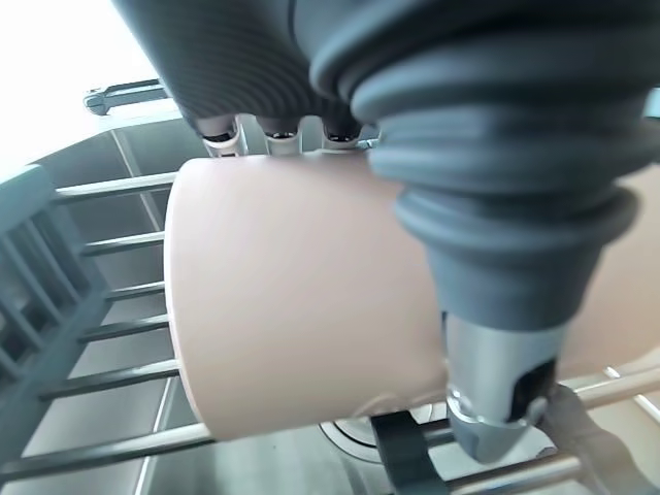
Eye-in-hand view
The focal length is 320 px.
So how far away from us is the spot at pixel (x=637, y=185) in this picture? Around 9.2cm
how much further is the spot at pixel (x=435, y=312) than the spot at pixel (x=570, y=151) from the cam Around 4.2cm
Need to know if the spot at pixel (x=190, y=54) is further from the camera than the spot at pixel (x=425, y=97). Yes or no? Yes
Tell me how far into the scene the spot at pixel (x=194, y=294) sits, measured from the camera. Around 8.2cm
